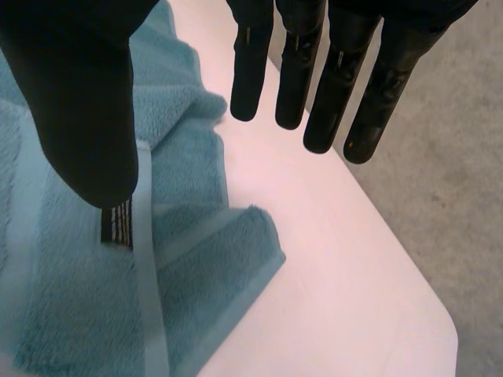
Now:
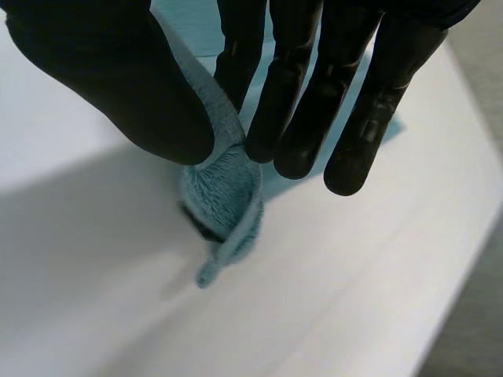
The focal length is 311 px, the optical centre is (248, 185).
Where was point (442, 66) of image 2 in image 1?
[364, 213]
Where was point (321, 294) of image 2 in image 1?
out of view
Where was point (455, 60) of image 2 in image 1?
[374, 205]
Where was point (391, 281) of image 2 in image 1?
out of view
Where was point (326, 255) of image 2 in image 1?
out of view
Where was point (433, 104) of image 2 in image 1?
[362, 257]
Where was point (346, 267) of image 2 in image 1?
out of view
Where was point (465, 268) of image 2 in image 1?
out of view
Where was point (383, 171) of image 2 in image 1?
[319, 365]
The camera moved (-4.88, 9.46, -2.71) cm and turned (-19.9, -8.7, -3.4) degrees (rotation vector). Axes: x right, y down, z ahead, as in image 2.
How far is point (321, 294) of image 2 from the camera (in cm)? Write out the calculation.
Same point in image 1: out of view, so can't triangulate
Estimated depth ≈ 28.6 cm
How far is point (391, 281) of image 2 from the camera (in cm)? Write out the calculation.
Same point in image 1: out of view, so can't triangulate
Estimated depth ≈ 34.7 cm
